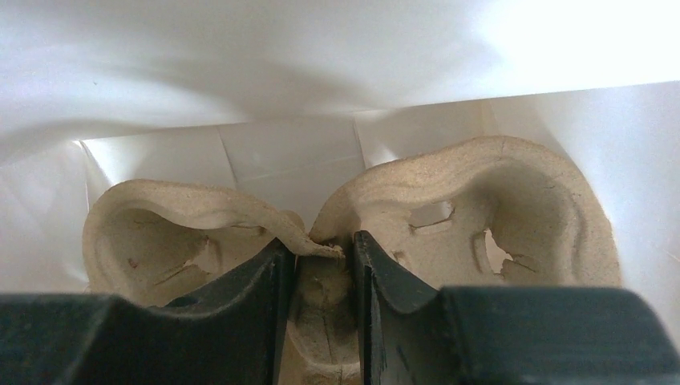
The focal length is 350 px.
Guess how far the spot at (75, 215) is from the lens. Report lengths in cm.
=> 19.6
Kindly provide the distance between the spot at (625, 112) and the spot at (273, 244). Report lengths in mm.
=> 210
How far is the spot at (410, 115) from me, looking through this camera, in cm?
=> 18.6
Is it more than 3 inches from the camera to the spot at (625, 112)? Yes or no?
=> Yes
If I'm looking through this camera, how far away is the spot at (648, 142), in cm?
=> 20.5
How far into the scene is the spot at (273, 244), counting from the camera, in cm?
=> 12.3
